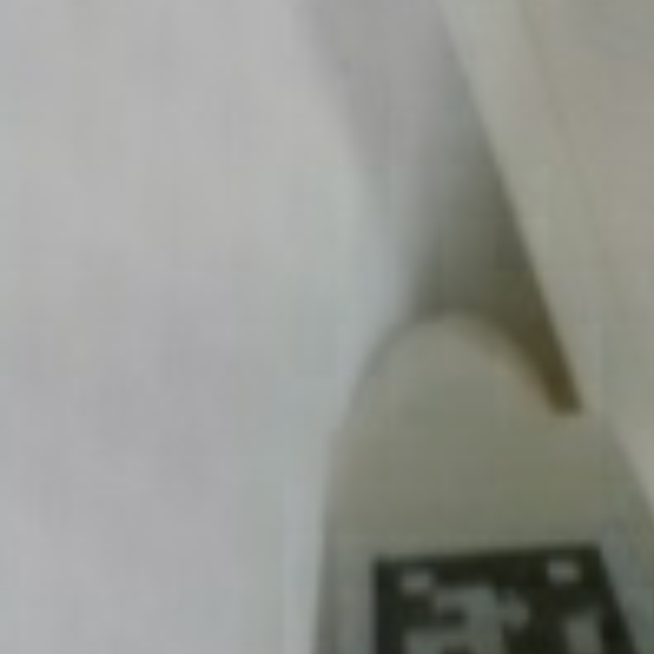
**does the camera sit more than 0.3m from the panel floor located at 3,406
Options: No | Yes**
No

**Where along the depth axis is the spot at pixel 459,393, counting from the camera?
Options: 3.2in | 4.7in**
4.7in

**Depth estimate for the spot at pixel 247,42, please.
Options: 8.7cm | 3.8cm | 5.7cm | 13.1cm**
13.1cm

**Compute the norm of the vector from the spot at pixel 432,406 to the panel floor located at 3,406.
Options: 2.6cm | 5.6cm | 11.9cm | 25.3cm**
5.6cm

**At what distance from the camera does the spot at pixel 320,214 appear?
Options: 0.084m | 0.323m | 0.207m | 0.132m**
0.132m

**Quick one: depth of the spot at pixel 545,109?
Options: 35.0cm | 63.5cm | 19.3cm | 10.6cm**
10.6cm

